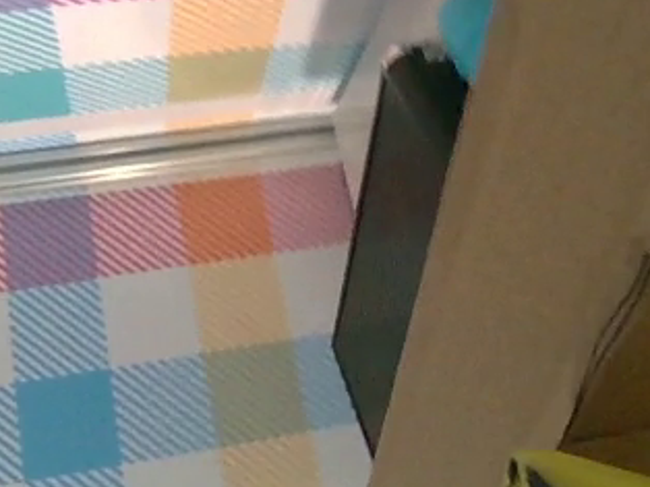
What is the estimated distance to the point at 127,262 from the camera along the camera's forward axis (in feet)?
2.567

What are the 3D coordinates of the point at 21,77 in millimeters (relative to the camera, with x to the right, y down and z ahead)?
(-246, -134, 631)

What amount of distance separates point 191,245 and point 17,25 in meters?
0.301

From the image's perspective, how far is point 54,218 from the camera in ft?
2.556

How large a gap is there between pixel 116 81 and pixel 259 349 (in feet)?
0.941

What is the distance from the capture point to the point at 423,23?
569 millimetres

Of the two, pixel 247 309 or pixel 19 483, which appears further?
pixel 247 309

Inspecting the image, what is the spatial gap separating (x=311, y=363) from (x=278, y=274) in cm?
9.2

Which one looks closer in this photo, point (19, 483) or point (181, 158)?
point (19, 483)

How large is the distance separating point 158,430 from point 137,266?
0.156 meters

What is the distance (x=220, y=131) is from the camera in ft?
2.659

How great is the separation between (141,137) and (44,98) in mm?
132

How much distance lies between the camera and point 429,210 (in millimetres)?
435

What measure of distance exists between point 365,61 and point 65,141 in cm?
30.0

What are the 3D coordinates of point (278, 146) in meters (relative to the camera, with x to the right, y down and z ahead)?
(-0.049, -0.101, 0.837)

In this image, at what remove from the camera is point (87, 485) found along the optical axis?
2.355 ft

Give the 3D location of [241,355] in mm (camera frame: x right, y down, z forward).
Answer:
(-81, 106, 780)

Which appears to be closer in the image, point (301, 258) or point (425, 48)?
point (425, 48)

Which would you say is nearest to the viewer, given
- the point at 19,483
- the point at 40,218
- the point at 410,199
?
the point at 410,199

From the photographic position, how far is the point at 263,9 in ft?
2.026

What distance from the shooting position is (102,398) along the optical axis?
741 millimetres

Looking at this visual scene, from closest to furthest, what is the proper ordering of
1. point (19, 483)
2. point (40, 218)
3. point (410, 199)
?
1. point (410, 199)
2. point (19, 483)
3. point (40, 218)

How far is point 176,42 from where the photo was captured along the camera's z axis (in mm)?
636
